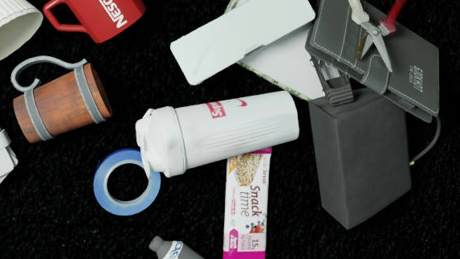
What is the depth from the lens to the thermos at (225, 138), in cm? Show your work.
Edges: (138, 146), (297, 114)
Physical span parallel to the image plane ≈ 22.7 cm
Span in the image = sqrt((297 - 138)^2 + (146 - 114)^2) = 162 px
Focal length ≈ 740 px
Distance from the camera = focal length * physical span / span in the image = 740 * 22.7 / 162 = 103.7 cm
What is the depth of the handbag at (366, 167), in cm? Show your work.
Edges: (353, 90), (370, 217)
Physical span parallel to the image plane ≈ 18.6 cm
Span in the image = sqrt((370 - 353)^2 + (217 - 90)^2) = 128 px
Distance from the camera = focal length * physical span / span in the image = 740 * 18.6 / 128 = 107.5 cm
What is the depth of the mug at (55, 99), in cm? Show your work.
Edges: (14, 110), (100, 81)
Physical span parallel to the image plane ≈ 12.4 cm
Span in the image = sqrt((100 - 14)^2 + (110 - 81)^2) = 91 px
Distance from the camera = focal length * physical span / span in the image = 740 * 12.4 / 91 = 100.8 cm
